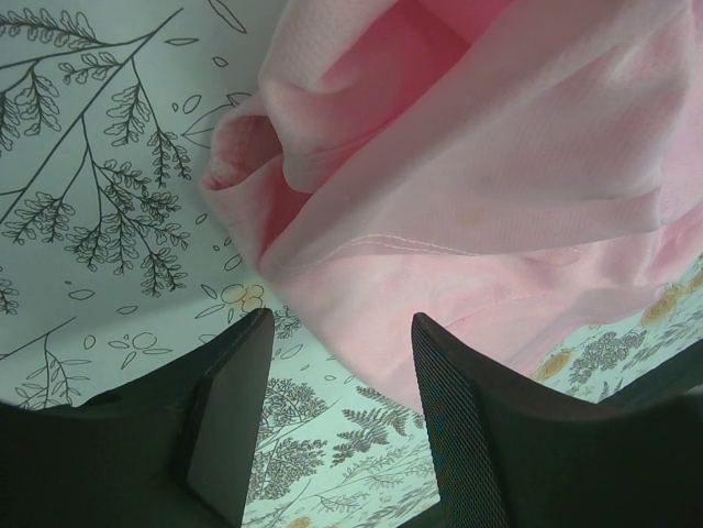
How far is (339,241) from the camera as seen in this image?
0.415 feet

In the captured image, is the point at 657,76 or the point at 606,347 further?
the point at 606,347

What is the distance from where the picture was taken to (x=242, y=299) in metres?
0.17

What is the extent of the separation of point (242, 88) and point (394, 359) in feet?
0.48

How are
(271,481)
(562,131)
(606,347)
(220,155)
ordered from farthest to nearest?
1. (606,347)
2. (271,481)
3. (220,155)
4. (562,131)

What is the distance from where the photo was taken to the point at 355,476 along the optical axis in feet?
0.93

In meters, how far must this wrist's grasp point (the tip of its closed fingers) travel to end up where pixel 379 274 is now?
0.04

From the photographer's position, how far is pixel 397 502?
337 millimetres

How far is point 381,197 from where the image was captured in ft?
0.33

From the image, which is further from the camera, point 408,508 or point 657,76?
point 408,508

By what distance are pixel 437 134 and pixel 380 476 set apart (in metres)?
0.28

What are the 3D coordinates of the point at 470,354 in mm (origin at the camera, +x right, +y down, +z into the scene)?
(30, 21, 103)

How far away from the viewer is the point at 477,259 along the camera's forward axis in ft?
0.67

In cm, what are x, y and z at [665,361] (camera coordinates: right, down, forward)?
(31.3, 9.1, 41.3)

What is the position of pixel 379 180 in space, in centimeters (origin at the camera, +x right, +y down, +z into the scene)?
(0.8, -1.9, 9.4)

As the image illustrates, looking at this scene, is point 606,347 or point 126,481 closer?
point 126,481

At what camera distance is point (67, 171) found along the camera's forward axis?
118 mm

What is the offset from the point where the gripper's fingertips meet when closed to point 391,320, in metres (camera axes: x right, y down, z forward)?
(0.025, 0.007, 0.057)

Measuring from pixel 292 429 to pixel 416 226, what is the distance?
0.13m

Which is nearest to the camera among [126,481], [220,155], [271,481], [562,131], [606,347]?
[126,481]

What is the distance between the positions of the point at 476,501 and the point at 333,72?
0.09 metres

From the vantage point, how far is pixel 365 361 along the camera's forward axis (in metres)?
0.21

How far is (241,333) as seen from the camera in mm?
117

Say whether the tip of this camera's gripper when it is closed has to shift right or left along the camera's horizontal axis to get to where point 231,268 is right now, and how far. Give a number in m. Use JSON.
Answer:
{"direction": "left", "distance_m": 0.039}

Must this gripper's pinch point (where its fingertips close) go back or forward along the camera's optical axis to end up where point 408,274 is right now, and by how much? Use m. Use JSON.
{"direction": "forward", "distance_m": 0.043}

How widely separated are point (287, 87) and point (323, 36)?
1.5 centimetres

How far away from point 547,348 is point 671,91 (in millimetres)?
233
